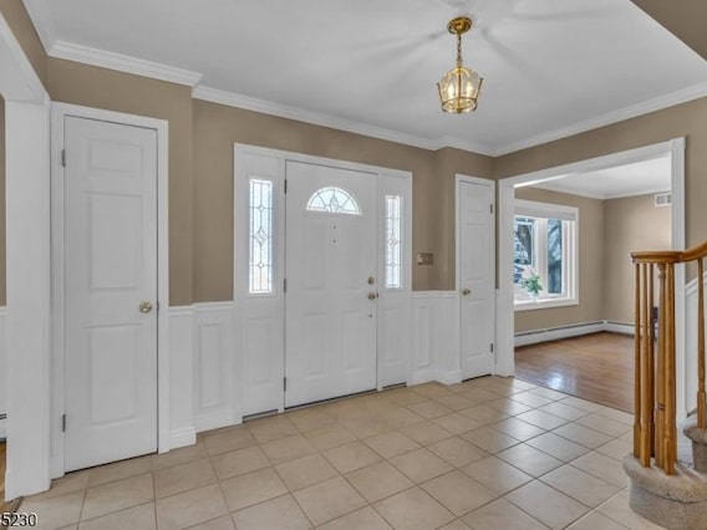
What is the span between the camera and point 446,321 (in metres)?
4.09

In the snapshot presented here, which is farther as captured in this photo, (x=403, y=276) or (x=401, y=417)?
(x=403, y=276)

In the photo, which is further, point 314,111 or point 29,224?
point 314,111

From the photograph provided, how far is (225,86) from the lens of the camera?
291 cm

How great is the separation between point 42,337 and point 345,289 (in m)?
2.19

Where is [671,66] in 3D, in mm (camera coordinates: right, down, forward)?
(2151, -1341, 2479)

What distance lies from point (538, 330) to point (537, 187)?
2282 millimetres

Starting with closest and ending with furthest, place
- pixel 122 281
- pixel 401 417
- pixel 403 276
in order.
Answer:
1. pixel 122 281
2. pixel 401 417
3. pixel 403 276

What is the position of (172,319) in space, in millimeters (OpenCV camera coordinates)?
(-1246, 375, 2674)

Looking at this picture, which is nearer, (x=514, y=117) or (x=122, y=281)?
(x=122, y=281)

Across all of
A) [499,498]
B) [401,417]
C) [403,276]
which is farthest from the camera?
[403,276]

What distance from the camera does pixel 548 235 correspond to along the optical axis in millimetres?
6438

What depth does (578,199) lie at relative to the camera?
6532 mm

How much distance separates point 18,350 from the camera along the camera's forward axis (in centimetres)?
213

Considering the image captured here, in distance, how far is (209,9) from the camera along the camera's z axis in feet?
6.71

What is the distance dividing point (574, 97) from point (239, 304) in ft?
10.4

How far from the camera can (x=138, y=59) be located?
99.4 inches

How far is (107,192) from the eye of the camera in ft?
8.16

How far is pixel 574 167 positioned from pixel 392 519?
342 cm

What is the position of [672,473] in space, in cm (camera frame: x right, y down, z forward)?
(153, 100, 176)

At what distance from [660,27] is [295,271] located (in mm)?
2944

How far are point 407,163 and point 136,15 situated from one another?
8.51ft

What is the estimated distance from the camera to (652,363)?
1869mm
